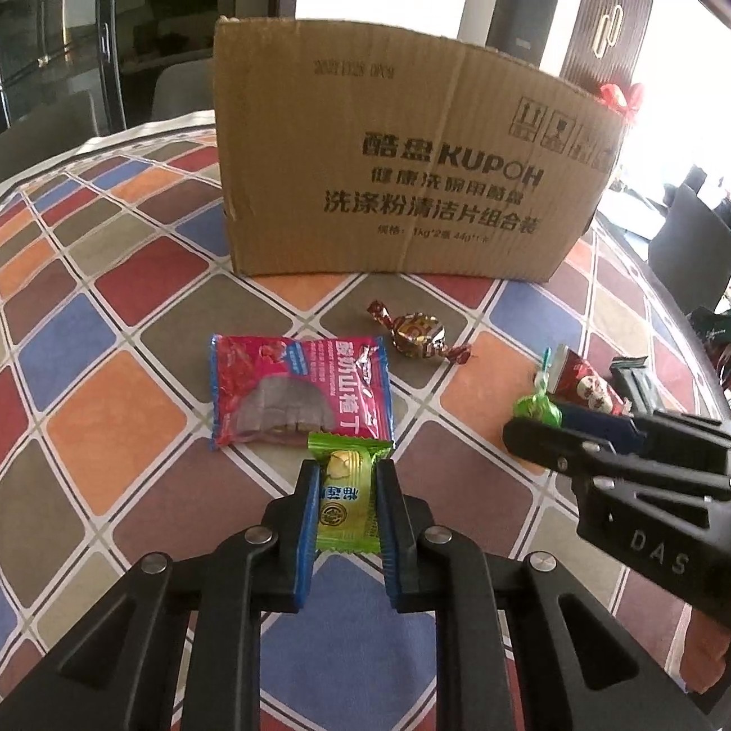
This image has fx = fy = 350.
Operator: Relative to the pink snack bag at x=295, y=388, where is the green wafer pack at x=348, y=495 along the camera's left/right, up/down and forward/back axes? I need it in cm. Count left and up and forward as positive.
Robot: -2.2, -3.5, -3.5
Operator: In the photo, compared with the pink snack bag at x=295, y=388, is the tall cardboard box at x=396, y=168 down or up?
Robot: up
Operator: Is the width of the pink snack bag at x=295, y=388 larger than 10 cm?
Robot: no
